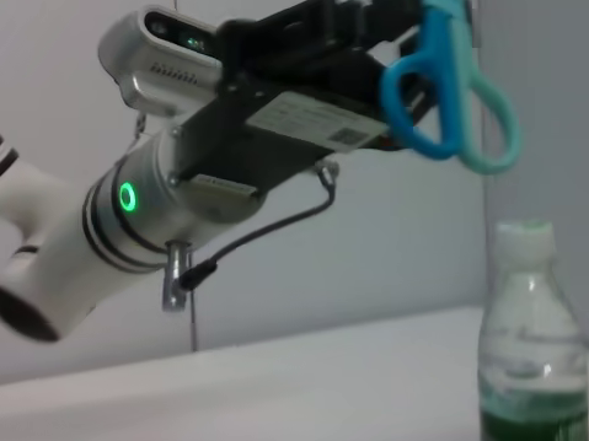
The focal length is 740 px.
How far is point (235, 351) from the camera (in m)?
0.783
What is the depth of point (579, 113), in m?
0.752
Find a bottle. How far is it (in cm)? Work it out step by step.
Pixel: (530, 342)
Endpoints: (480, 331), (579, 331)
Apparent span = 579 - 480 = 99 px
Actual span ≈ 5.3 cm
Distance from the camera = focal length * actual span / apparent span = 740 * 5.3 / 99 = 39.6 cm
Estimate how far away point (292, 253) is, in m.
0.857
